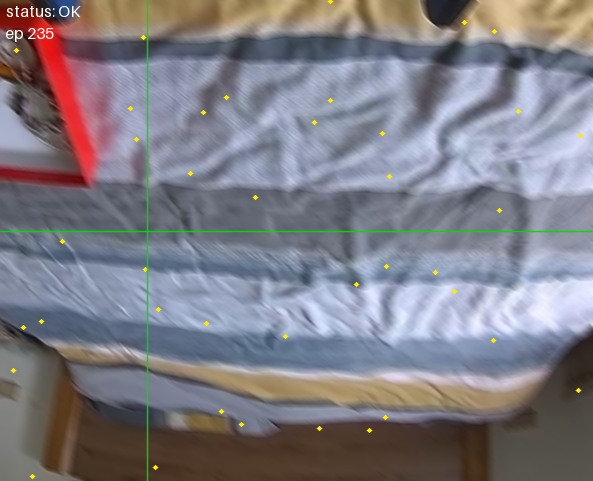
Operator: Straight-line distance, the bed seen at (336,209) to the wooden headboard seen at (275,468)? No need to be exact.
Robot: approx 1530 mm
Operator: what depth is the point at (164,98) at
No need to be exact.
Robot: 386 mm or so.
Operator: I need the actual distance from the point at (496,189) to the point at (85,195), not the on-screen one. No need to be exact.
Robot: Roughly 500 mm.
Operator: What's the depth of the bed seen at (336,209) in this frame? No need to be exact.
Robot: Estimated at 535 mm.
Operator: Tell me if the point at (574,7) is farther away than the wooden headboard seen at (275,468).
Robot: No
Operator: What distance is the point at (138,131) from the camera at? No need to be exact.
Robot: Looks like 426 mm.
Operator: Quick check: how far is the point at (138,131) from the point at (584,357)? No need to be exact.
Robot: Estimated: 2162 mm.
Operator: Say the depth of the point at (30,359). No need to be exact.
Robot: The depth is 1888 mm.
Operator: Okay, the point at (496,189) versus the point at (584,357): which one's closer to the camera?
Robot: The point at (496,189), by the look of it.
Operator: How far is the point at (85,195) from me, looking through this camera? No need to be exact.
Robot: Its depth is about 538 mm.
